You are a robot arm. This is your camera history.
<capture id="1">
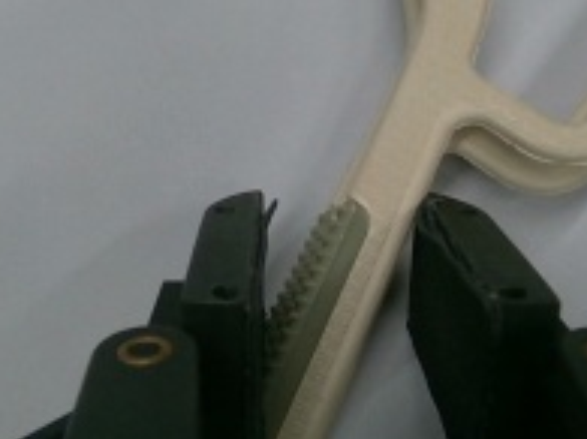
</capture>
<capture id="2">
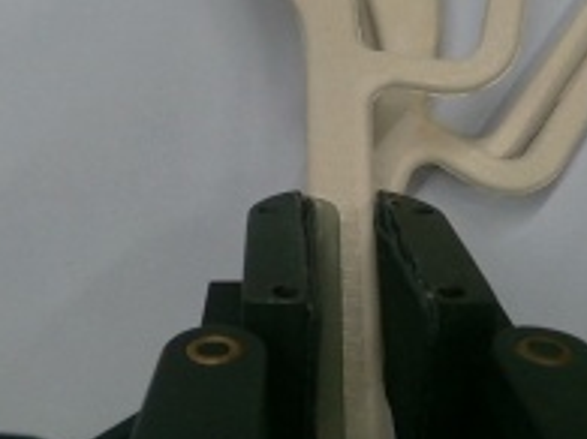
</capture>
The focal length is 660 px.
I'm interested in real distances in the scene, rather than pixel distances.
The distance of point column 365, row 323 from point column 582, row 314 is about 50 mm.
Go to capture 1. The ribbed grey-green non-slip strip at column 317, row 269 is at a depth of 91 mm.
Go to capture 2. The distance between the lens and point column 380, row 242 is 96 mm.
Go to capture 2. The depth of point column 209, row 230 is 130 mm.
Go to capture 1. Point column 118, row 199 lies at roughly 118 mm from the camera.
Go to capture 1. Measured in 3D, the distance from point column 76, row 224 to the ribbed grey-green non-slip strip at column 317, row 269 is 50 mm.
